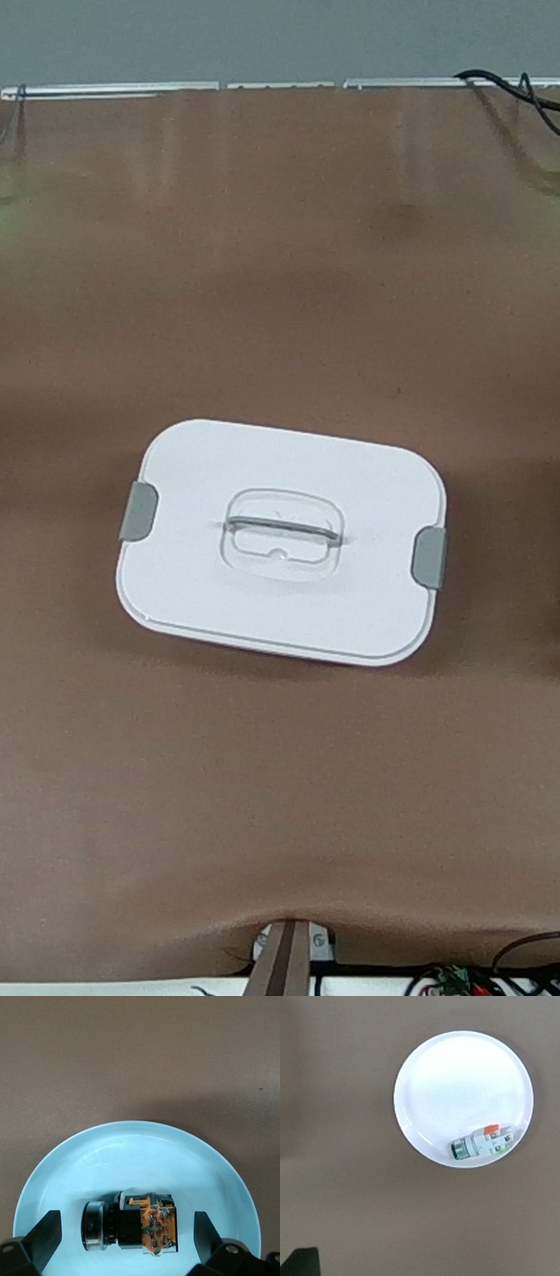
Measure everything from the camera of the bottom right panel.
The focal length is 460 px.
Query: Looking at the pink plate at (463, 1089), how wide is it?
A: 11 cm
B: 18 cm
Result: B
Query: What depth does the camera see the pink plate at (463, 1089) at?
A: 62 cm
B: 114 cm
Result: A
